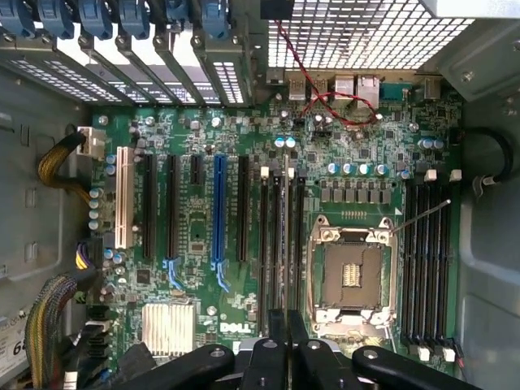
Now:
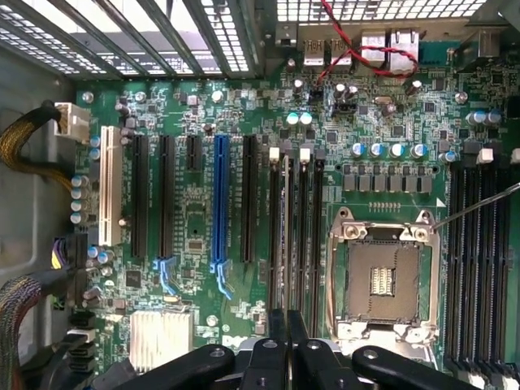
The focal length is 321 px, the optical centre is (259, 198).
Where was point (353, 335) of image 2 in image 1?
[328, 320]
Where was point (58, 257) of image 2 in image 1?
[82, 259]
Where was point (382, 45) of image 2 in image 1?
[351, 86]
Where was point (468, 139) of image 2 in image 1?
[419, 160]
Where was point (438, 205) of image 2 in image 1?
[396, 213]
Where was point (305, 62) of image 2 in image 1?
[290, 97]
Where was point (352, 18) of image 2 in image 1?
[327, 66]
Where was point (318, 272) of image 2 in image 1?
[300, 268]
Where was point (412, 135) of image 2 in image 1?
[376, 156]
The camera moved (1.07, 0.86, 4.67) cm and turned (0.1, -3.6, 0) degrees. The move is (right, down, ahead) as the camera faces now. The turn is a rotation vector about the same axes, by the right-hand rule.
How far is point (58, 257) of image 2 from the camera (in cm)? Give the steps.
In image 1: (82, 259)
Lens distortion: small
Corrected for the turn = (82, 259) rotated by (-0.1, 3.6, 0) degrees = (107, 258)
Shift in x = 107 - 58 = 49 px
Pixels from centre = 107 - 259 = -152 px
Depth = (focal length · move right - pixels from centre · move ahead) / shift = (321 · 1.07 - (-152) · 4.67) / 49 = (343.47 - (-709.84)) / 49 = 1053.31 / 49 = 21.5 cm
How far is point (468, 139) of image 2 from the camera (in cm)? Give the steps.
In image 1: (419, 160)
Lens distortion: small
Corrected for the turn = (419, 160) rotated by (-0.1, 3.6, 0) degrees = (445, 159)
Shift in x = 445 - 468 = -23 px
Pixels from centre = 445 - 259 = 186 px
Depth = (focal length · move right - pixels from centre · move ahead) / shift = (321 · 1.07 - 186 · 4.67) / (-23) = (343.47 - 868.62) / (-23) = -525.15 / (-23) = 22.8 cm
